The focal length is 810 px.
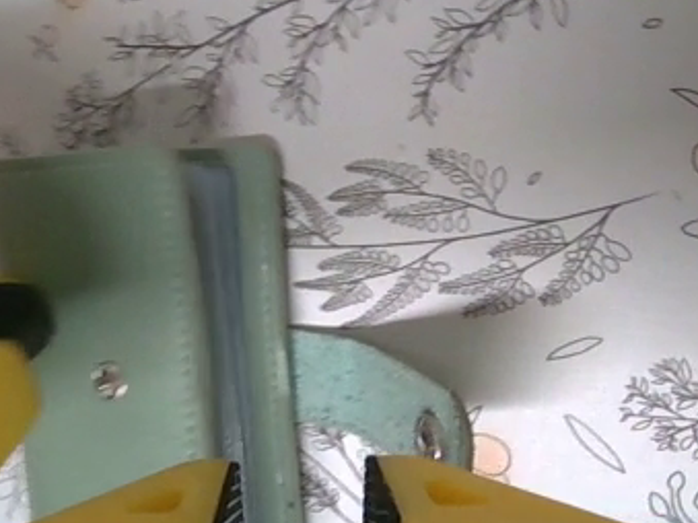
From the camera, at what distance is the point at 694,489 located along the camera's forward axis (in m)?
0.154

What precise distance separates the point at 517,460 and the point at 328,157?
2.86 inches

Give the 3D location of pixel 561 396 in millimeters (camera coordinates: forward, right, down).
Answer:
(161, 41, 26)

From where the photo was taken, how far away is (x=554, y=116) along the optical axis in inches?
5.92

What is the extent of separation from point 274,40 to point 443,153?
1.79 inches

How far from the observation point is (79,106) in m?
0.200

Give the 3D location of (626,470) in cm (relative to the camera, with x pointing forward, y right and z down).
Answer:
(15.8, 5.2, 3.9)

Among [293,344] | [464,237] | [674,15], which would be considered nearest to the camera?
[674,15]

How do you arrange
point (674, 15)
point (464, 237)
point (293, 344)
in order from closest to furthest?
point (674, 15) < point (464, 237) < point (293, 344)

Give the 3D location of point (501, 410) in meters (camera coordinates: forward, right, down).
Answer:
(0.167, 0.030, 0.030)

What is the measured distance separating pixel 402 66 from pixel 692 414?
0.277ft

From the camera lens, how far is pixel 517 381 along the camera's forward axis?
6.46 inches

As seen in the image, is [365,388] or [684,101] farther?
[365,388]

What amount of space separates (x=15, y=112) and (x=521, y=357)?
0.146 meters

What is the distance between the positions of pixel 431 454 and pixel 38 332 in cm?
9.3

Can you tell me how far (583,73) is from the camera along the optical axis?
14.7 cm

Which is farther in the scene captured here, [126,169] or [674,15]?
[126,169]

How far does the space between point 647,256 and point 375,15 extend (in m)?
0.070

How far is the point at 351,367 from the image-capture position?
0.579 ft

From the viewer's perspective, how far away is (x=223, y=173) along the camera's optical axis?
177 mm

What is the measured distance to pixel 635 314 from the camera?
15.2 centimetres

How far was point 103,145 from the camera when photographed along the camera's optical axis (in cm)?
19.9

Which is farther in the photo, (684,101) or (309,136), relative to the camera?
(309,136)
